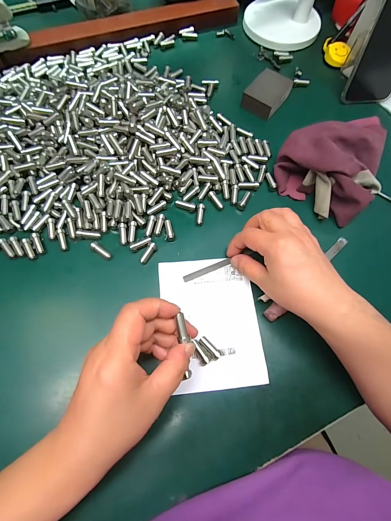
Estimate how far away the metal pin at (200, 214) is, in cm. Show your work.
Opposite edges: (201, 203), (199, 226)
True size ≈ 2.9 cm
Size in the image = √((201 − 199)² + (226 − 203)²) = 23 px
Focal length ≈ 260 px
Depth = focal length × true size / size in the image = 260 × 2.9 / 23 = 32.8 cm
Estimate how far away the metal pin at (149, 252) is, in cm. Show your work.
Opposite edges: (155, 243), (141, 264)
True size ≈ 2.9 cm
Size in the image = √((155 − 141)² + (264 − 243)²) = 25 px
Depth = focal length × true size / size in the image = 260 × 2.9 / 25 = 30.2 cm
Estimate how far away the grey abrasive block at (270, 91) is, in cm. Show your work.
Opposite edges: (281, 74), (250, 112)
True size ≈ 7.5 cm
Size in the image = √((281 − 250)² + (112 − 74)²) = 49 px
Depth = focal length × true size / size in the image = 260 × 7.5 / 49 = 39.8 cm
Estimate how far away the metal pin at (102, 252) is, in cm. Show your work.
Opposite edges: (90, 243), (111, 259)
True size ≈ 3.1 cm
Size in the image = √((111 − 90)² + (259 − 243)²) = 26 px
Depth = focal length × true size / size in the image = 260 × 3.1 / 26 = 31.0 cm
